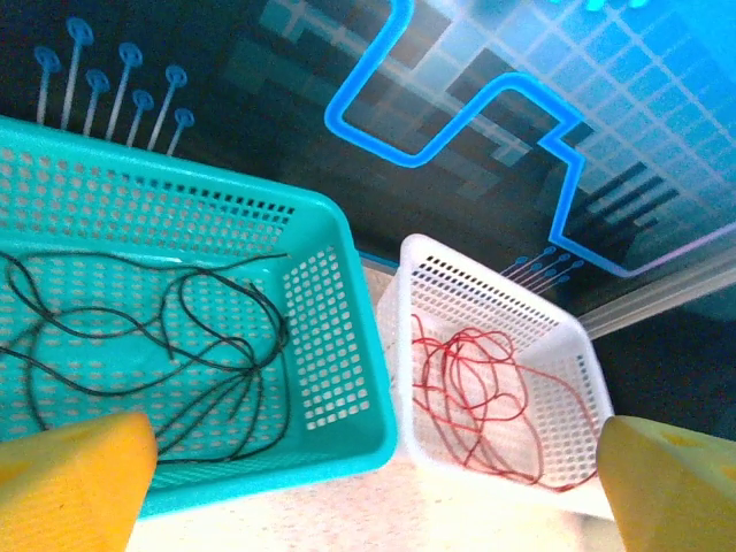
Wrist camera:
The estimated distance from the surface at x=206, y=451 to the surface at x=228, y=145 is 291 mm.
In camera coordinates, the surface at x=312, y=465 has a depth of 313 mm.
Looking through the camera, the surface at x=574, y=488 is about 562 mm away.
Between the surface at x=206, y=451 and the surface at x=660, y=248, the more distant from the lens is the surface at x=660, y=248.
